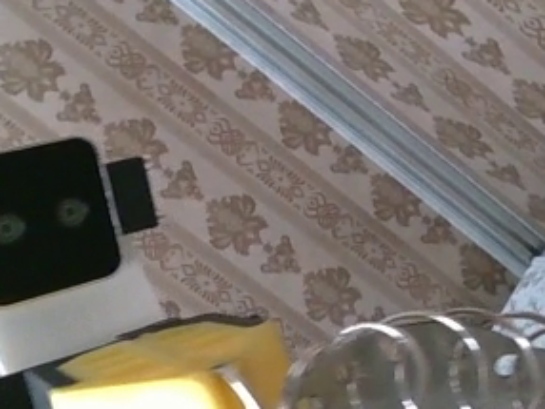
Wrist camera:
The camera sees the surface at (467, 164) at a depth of 833 mm.
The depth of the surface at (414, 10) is 654 mm.
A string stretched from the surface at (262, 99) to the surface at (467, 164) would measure 239 mm.
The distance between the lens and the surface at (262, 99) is 835 mm.
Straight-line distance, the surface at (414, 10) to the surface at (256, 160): 253 mm.
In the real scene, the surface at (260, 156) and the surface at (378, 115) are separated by 140 mm, point to point.
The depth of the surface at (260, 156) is 828 mm.
